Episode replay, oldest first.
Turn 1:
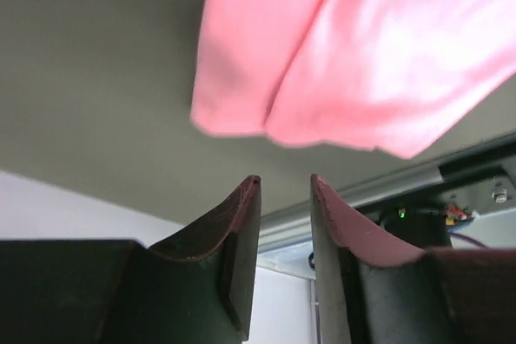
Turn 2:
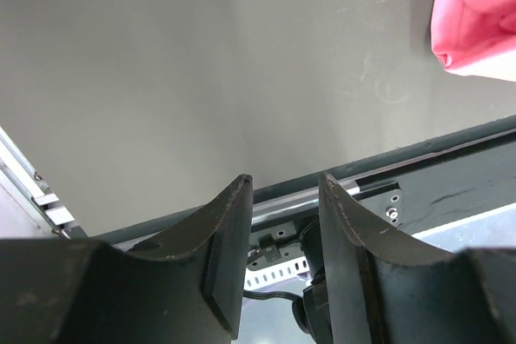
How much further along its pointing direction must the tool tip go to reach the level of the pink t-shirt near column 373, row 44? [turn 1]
Estimated 2.6 inches.
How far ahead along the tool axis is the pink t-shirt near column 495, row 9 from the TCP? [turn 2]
The pink t-shirt near column 495, row 9: 7.4 inches.
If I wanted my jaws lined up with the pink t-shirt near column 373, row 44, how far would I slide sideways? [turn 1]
Should be 1.8 inches right.
